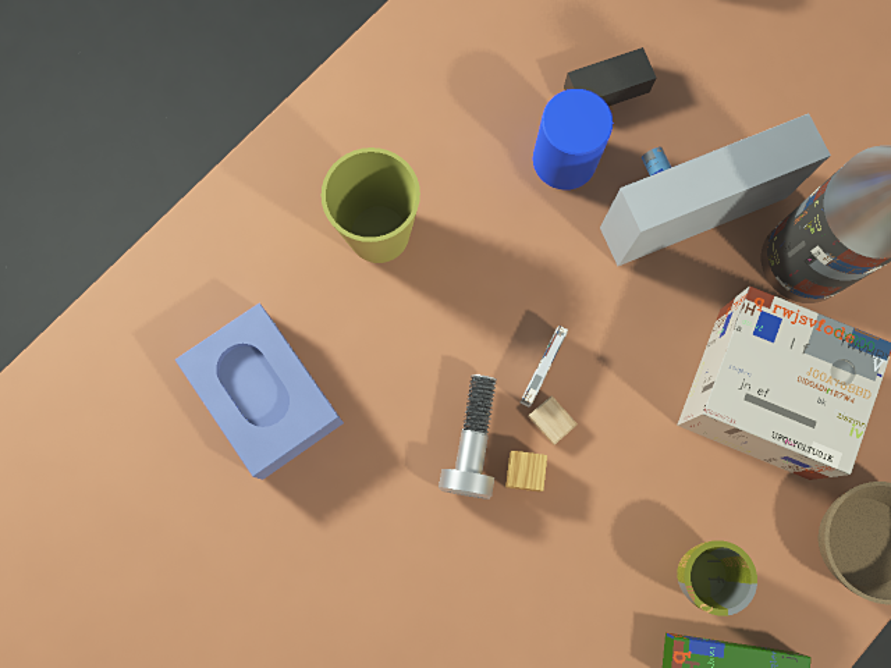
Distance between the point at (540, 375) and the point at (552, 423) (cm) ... 3.7
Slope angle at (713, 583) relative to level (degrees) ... 1
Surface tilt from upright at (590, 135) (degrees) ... 90
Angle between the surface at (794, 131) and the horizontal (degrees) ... 0
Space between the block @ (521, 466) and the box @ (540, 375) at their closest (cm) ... 3.5
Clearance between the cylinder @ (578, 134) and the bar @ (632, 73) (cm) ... 1.2
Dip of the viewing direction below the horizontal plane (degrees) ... 78
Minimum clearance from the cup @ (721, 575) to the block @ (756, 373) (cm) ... 6.9
